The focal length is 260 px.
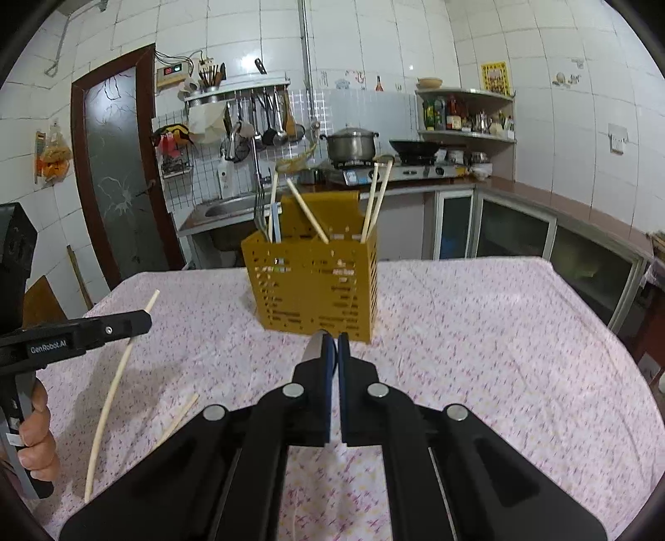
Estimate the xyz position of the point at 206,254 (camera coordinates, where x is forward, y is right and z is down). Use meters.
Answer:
(0.986, -0.536, -0.081)

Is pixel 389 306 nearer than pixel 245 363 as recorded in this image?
No

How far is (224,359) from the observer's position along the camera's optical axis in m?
0.287

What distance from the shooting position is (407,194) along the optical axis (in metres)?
1.199

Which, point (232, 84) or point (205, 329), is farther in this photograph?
point (232, 84)

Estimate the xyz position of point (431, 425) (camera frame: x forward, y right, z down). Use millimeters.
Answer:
(68, 32, 49)

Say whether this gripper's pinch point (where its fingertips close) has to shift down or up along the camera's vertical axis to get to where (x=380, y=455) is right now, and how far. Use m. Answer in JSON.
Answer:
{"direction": "down", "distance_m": 0.116}

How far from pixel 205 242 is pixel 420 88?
5.706ft

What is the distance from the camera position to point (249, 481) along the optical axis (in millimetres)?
43

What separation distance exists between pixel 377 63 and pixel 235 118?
1017 millimetres

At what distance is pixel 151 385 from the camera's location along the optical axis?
0.792 ft

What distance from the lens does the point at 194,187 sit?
1260 millimetres

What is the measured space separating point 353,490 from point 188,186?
5.048 feet

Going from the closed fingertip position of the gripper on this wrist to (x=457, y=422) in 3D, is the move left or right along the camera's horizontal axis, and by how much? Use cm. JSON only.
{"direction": "right", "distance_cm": 3.7}

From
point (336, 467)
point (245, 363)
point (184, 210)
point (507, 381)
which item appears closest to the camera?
point (336, 467)

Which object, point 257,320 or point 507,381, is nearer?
point 507,381

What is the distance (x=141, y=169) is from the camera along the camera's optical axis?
109.0 cm

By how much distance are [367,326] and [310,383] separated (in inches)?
8.43

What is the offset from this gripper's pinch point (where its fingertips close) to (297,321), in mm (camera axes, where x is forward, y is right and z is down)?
(190, -46, 25)

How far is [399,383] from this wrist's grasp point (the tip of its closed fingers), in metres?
0.151

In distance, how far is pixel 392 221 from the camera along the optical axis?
1.226 metres

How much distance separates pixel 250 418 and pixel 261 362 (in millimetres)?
235

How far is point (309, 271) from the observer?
0.914ft

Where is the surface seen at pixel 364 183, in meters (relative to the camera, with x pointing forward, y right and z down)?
(1.075, 0.137, -0.394)

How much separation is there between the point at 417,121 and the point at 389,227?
0.998m

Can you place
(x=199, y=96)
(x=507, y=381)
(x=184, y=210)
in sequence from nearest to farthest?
(x=507, y=381) < (x=199, y=96) < (x=184, y=210)

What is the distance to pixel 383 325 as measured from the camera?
327 mm
